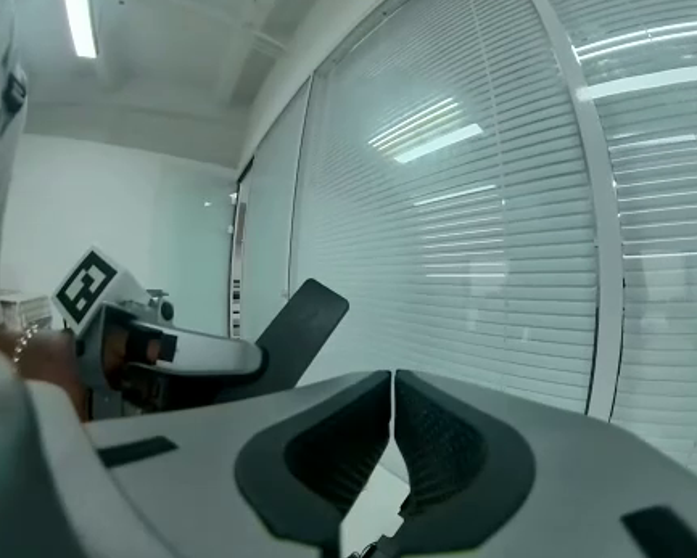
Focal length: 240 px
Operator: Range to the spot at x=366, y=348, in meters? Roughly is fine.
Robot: About 0.65 m.
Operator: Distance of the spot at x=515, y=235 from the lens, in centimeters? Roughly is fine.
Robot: About 33 cm.
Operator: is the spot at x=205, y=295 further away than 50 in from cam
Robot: Yes.
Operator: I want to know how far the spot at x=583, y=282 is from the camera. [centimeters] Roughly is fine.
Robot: About 25 cm.
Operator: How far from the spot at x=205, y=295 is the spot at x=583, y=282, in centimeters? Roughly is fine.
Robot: About 293 cm.
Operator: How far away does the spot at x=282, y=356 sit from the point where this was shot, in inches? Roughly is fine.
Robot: About 8 in.
